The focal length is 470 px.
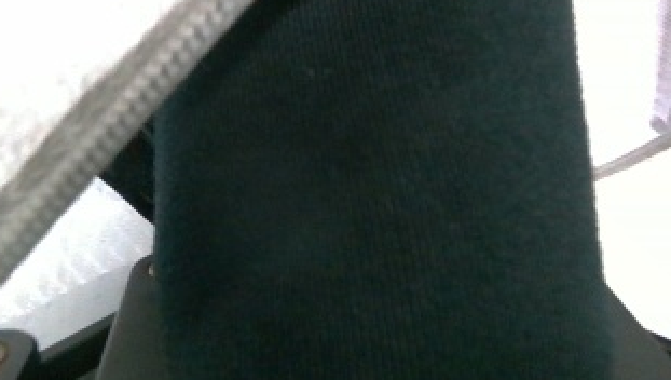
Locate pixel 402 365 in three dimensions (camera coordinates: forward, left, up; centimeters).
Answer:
(5.0, -0.7, -1.8)

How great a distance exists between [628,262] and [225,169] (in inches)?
11.46

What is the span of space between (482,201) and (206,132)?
0.032 metres

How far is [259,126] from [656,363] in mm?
58

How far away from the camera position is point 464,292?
0.051 m

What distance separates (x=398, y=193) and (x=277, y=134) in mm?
15

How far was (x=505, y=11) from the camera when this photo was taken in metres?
0.054

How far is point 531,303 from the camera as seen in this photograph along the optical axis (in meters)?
0.052

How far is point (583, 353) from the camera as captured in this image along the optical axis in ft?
0.176

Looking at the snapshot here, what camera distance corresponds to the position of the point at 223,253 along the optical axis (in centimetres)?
5.3

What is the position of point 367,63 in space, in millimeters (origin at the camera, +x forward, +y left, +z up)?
(53, -4, 14)

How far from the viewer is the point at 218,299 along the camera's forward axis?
53mm

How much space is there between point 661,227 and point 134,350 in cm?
31.8

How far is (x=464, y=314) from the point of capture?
5.1cm

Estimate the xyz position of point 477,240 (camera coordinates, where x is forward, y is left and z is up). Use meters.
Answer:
(0.052, -0.015, -0.005)

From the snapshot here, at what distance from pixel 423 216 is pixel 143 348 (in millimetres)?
41

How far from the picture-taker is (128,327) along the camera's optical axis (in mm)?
65

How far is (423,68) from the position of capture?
5.3cm
